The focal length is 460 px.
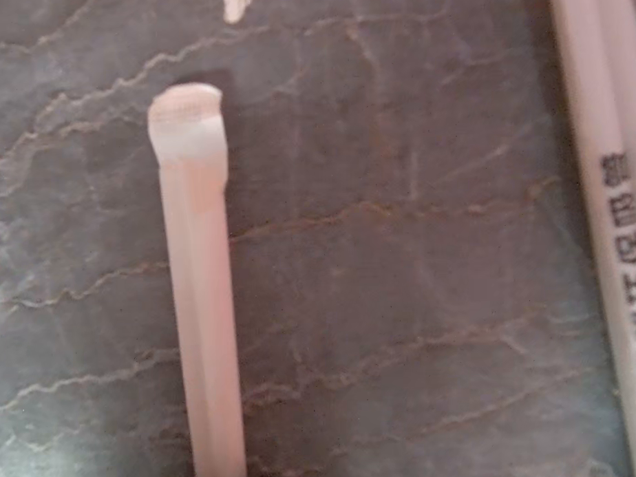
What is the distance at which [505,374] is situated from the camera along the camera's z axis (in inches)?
4.31

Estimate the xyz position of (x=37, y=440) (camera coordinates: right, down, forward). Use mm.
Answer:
(-58, 39, 86)

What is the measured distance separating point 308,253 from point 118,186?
4.1 centimetres

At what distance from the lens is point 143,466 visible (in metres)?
0.09

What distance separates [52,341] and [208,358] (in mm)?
33

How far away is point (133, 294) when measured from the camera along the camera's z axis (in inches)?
3.53

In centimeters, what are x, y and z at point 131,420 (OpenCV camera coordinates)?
(-3.9, 3.6, 9.1)

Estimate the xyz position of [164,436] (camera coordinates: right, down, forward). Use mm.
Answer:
(-33, 39, 93)

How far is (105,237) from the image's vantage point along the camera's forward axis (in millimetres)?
88

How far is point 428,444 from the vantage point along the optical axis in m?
0.11

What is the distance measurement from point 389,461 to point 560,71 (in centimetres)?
8.4

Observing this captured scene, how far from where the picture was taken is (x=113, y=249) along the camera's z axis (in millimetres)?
88

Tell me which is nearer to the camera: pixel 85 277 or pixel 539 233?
pixel 85 277

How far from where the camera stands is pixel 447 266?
0.10 meters

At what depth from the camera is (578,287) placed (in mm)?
112

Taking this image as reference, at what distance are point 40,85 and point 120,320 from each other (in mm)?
47

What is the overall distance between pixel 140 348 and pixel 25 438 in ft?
0.10

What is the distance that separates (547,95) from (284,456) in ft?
0.29

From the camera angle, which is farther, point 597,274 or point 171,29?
point 597,274

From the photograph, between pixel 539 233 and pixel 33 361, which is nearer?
pixel 33 361

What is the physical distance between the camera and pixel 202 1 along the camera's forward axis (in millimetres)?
90
